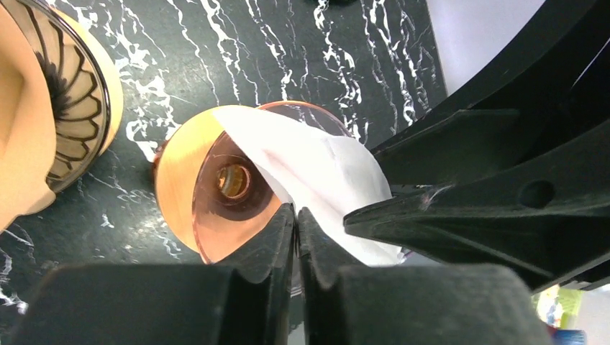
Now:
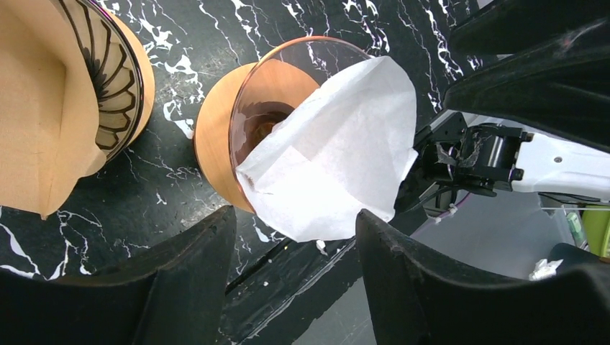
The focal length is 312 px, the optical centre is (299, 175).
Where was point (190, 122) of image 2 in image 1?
[154, 145]
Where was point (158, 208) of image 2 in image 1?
[103, 230]
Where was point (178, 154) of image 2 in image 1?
[134, 176]
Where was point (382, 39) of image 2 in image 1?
[355, 90]
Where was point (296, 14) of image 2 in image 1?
[277, 55]
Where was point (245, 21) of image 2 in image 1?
[227, 53]
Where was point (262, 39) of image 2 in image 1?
[241, 73]
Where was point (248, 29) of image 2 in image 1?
[228, 61]
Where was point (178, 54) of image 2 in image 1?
[152, 75]
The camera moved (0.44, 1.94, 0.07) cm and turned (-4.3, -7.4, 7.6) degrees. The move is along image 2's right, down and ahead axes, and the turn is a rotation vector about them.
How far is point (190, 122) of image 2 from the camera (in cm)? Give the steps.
Match in image 1: (154, 145)
Lens distortion: small
Without the rotation = (154, 145) rotated by (4.3, 7.4, -7.6) degrees = (195, 139)
Disparity in y = 139 − 122 = 17 px
Pixels from centre = 139 − 175 = -36 px
Depth = (focal length × move down − pixels from centre × move ahead) / disparity = (312 × 1.94 − (-36) × 0.07) / 17 = (605.28 − (-2.52)) / 17 = 607.8 / 17 = 35.8 cm
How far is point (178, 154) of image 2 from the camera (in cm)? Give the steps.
Match in image 1: (134, 176)
Lens distortion: small
Without the rotation = (134, 176) rotated by (4.3, 7.4, -7.6) degrees = (182, 171)
Disparity in y = 171 − 154 = 17 px
Pixels from centre = 171 − 175 = -4 px
Depth = (focal length × move down − pixels from centre × move ahead) / disparity = (312 × 1.94 − (-4) × 0.07) / 17 = (605.28 − (-0.28)) / 17 = 605.56 / 17 = 35.6 cm
